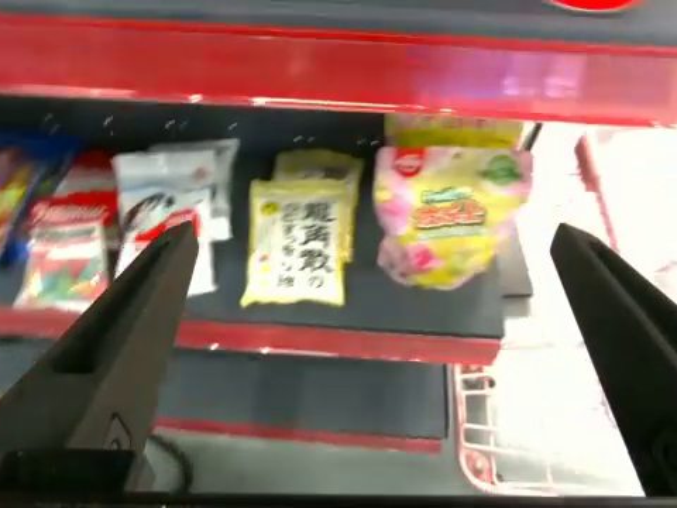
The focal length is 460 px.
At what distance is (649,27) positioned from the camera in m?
0.230

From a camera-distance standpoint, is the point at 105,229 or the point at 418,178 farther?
the point at 105,229

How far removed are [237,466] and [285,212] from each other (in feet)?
2.011

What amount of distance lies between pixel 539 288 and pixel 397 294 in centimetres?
74.9

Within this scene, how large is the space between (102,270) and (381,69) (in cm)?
51.5

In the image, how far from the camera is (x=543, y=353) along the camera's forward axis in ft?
3.669

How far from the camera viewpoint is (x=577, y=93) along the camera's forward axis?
9.73 inches

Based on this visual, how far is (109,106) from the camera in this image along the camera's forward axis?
0.686m

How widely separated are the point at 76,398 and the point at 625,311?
0.328 ft

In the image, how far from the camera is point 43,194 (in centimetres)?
67.9

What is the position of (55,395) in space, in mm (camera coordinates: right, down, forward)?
(-43, 21, 69)

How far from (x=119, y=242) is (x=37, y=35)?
430mm

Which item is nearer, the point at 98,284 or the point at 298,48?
the point at 298,48

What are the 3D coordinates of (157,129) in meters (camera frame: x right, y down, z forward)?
(-0.283, -0.194, 0.717)

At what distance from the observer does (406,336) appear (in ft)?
1.921

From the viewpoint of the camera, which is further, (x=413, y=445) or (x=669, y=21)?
(x=413, y=445)

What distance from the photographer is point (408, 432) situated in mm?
904

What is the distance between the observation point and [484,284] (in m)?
0.627

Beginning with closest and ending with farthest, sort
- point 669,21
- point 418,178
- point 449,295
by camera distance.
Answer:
point 669,21
point 418,178
point 449,295

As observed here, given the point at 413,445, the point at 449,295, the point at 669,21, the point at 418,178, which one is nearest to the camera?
the point at 669,21

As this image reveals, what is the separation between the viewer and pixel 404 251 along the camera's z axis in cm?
57.0

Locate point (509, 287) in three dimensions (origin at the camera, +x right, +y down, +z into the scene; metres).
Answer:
(0.442, 0.087, 1.203)

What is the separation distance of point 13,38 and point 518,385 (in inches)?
43.55
